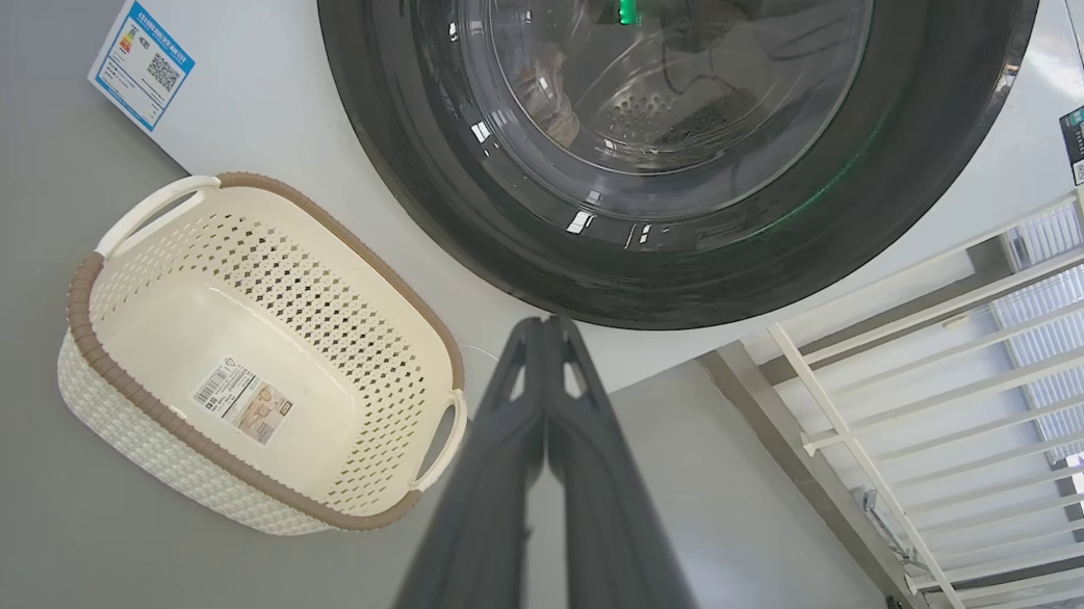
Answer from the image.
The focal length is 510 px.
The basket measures 0.281 m across.
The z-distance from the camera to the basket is 0.474 m.
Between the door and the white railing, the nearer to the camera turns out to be the door.
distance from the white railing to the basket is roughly 1.795 m
